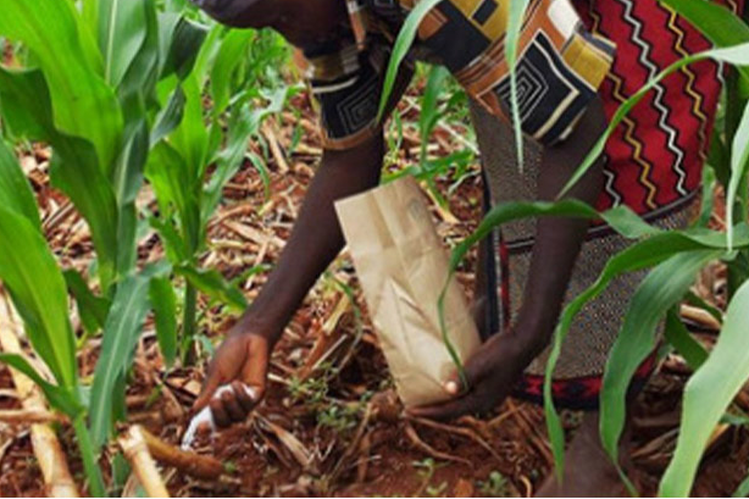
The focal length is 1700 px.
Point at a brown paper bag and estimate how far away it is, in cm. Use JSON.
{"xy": [406, 288], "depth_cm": 227.9}
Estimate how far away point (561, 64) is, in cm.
215.4
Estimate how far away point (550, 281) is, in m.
2.253
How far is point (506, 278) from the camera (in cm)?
264.3
